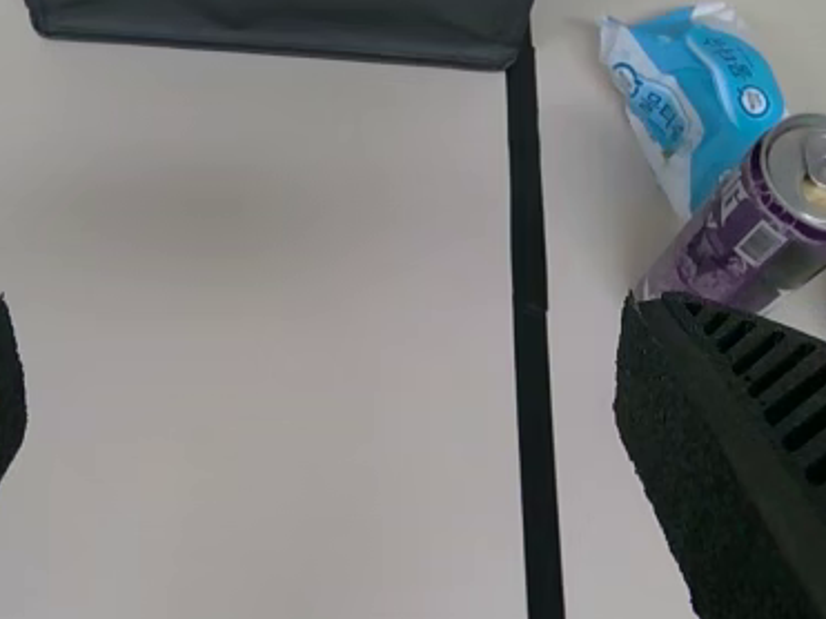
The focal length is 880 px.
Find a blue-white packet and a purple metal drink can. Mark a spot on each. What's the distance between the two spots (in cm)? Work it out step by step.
Blue-white packet: at (700, 87), depth: about 47.0 cm
Purple metal drink can: at (809, 192), depth: about 33.9 cm
Gap in the image plane: about 6.7 cm
Depth gap = 47.0 - 33.9 = 13.1 cm
Distance = sqrt(gap in the image plane^2 + depth gap^2) = sqrt(6.7^2 + 13.1^2) = 14.7 cm
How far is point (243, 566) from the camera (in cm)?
40.8
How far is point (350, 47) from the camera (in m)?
0.519
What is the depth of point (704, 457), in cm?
8.7
